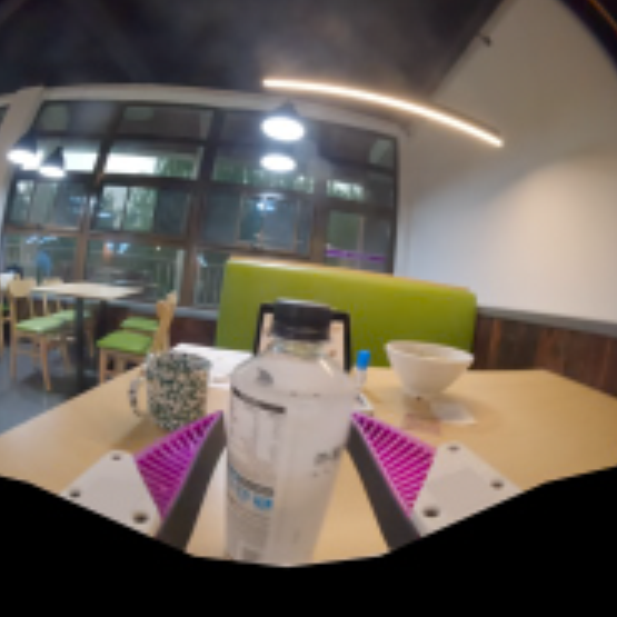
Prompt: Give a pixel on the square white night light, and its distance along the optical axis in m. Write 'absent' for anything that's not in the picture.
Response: absent

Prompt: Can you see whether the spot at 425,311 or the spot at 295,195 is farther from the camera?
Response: The spot at 295,195.

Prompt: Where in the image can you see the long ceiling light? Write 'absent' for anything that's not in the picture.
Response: 381,101

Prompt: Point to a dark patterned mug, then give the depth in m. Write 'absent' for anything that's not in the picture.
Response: 171,388, 0.3 m

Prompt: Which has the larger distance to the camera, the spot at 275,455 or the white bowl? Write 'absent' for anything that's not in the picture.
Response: The white bowl.

